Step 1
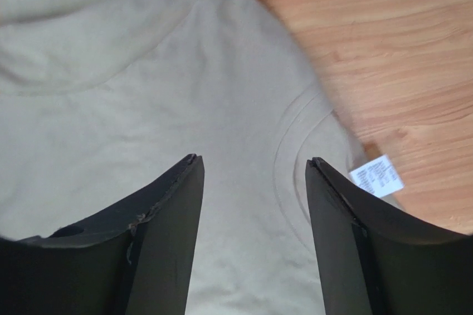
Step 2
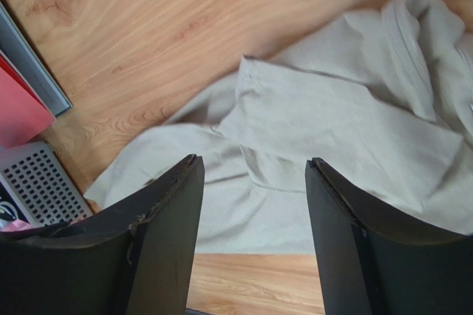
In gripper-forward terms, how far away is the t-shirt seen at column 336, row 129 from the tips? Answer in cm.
10.1 centimeters

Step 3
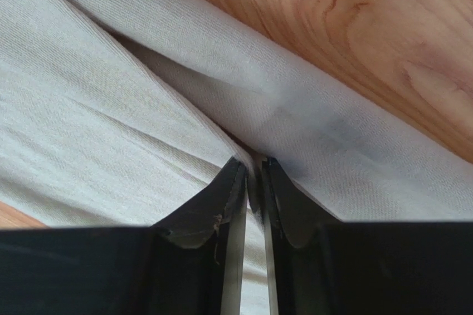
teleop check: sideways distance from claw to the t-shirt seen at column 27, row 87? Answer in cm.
left by 9.9 centimeters

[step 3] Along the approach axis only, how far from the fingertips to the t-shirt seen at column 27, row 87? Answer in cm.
2.9 centimeters

